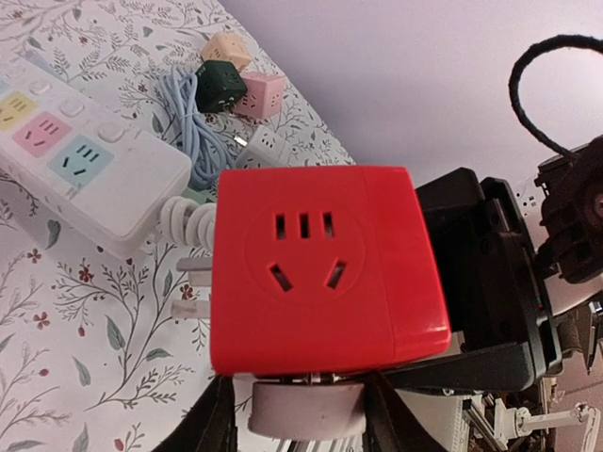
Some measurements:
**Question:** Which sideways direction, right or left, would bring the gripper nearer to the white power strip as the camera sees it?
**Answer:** left

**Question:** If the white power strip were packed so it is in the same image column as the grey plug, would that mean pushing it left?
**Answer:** no

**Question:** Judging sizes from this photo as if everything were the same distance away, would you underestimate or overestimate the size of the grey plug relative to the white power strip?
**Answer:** overestimate

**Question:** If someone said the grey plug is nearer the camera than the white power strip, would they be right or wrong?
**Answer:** right

